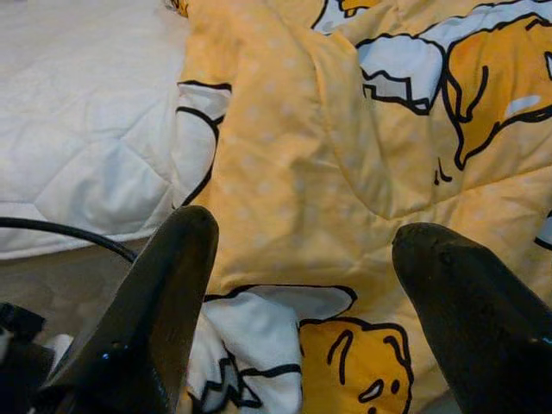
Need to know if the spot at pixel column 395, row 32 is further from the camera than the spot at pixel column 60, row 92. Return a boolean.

False

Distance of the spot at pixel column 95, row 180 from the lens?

About 35.5 centimetres.

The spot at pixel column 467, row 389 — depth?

About 7.3 centimetres.

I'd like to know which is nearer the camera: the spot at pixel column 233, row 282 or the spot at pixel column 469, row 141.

The spot at pixel column 233, row 282.

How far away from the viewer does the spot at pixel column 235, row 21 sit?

About 33.7 centimetres.

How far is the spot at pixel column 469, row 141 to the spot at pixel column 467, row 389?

About 32.2 centimetres.

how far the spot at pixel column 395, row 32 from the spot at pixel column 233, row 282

About 32.1 centimetres.

